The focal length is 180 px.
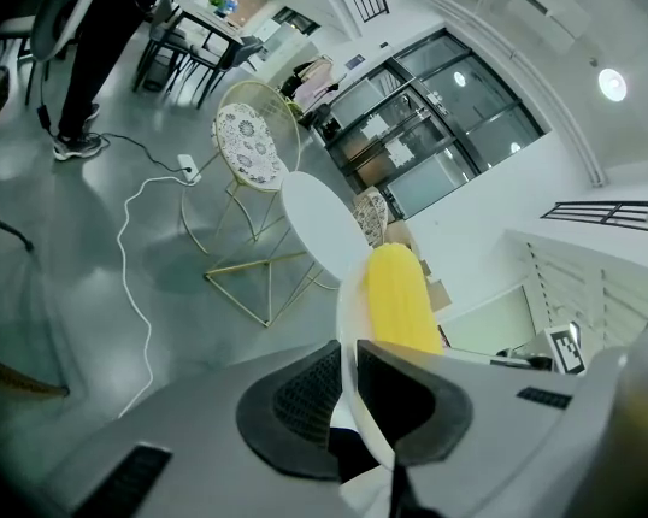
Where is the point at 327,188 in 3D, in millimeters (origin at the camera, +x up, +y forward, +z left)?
(314, 780, -10)

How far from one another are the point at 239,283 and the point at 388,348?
99.5 cm

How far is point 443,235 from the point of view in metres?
3.137

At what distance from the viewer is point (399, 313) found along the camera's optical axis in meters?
0.128

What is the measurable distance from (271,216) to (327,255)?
40.59 inches

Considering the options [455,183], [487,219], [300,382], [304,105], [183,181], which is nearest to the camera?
[300,382]

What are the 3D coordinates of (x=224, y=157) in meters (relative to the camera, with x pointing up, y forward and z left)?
(0.374, 0.592, 0.378)

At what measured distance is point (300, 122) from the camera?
139.69 inches

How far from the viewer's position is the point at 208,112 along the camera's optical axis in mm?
1328

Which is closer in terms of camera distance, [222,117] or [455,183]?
[222,117]

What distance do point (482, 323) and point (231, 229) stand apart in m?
4.698

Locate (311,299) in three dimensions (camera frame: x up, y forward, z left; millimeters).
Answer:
(-293, 1313, 94)

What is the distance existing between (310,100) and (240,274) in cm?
429.3

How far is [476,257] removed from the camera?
2.911 metres

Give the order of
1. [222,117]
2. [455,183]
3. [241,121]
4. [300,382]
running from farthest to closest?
[455,183] → [241,121] → [222,117] → [300,382]

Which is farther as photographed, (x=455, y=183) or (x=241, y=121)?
(x=455, y=183)

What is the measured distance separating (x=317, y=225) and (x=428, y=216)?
344.9 centimetres

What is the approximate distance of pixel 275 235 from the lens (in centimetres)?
133.9

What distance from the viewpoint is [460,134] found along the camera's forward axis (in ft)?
8.943

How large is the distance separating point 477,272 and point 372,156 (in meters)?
3.385

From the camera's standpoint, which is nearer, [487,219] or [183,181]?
[183,181]

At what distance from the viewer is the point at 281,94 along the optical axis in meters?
3.317

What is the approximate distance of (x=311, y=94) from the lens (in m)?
3.223
